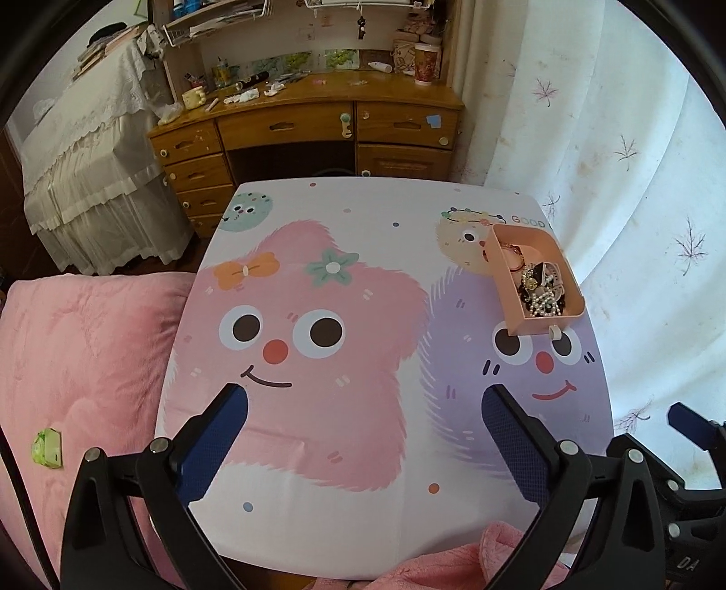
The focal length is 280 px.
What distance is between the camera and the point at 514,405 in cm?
8.9

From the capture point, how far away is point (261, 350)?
1.124ft

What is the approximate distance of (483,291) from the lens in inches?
15.22

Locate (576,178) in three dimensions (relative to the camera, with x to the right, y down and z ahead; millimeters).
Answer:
(377, -226, 342)

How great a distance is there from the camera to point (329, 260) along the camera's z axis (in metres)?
0.414

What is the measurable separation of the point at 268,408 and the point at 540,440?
0.299 m

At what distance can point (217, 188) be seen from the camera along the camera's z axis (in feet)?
3.211

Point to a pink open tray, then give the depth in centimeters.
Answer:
(561, 259), 37.2 centimeters

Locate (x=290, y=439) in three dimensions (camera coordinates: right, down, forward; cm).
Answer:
(-8.1, 15.0, 28.6)

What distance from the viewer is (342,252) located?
42.4 centimetres

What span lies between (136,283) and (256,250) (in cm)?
43.4

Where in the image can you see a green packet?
(46,448)

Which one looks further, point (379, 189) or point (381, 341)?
point (379, 189)

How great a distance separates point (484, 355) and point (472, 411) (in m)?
0.077

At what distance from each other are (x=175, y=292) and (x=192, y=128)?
2.159 ft

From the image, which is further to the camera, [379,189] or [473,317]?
[379,189]

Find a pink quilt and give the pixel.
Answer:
(77, 354)

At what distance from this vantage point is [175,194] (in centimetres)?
104.7

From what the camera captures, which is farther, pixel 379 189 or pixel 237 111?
pixel 237 111

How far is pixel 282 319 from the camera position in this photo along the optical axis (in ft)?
1.197

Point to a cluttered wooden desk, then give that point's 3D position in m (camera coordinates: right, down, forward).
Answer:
(318, 118), at (-0.140, -0.609, 0.746)

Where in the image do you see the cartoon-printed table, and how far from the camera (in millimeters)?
(318, 409), 306 millimeters
